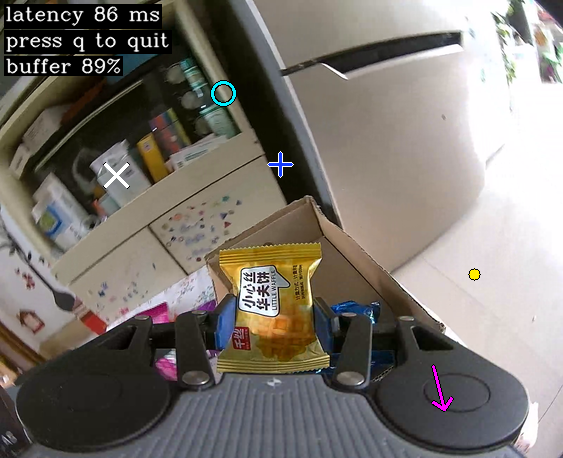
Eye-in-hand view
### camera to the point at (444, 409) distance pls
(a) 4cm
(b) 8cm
(a) 4cm

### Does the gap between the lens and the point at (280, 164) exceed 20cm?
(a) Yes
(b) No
(a) Yes

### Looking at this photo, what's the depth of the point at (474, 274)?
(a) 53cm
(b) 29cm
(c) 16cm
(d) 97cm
(a) 53cm

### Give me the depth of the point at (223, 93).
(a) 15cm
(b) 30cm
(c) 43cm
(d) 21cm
(c) 43cm

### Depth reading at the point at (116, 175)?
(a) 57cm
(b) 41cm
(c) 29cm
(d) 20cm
(b) 41cm

